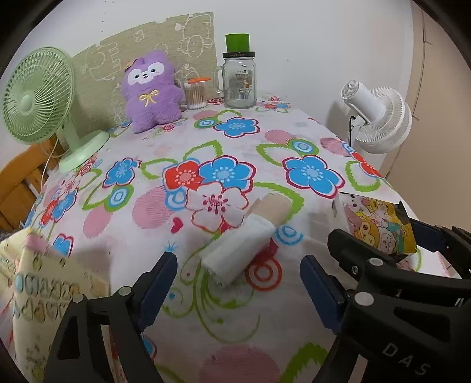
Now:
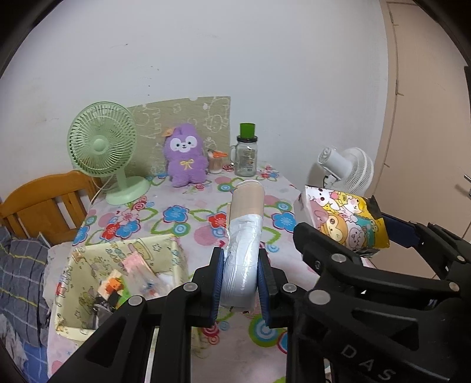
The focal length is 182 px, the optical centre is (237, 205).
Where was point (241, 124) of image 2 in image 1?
[228, 36]
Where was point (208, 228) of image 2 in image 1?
[160, 192]
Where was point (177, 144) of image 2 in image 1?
[136, 76]
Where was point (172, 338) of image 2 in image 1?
on the gripper
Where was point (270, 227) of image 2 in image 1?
[282, 185]
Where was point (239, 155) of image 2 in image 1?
[228, 78]
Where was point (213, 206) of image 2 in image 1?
[181, 151]
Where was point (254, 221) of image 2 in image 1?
moved
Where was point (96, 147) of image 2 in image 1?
[23, 107]
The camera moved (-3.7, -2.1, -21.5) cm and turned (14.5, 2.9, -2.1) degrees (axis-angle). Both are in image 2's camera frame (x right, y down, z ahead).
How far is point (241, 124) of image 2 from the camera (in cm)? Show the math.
In image 1: (228, 36)
Lens distortion: too large to triangulate
Estimated depth ≈ 55.4 cm
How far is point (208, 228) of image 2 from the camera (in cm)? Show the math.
In image 1: (160, 192)
Lens distortion: too large to triangulate
Estimated depth ≈ 41.6 cm
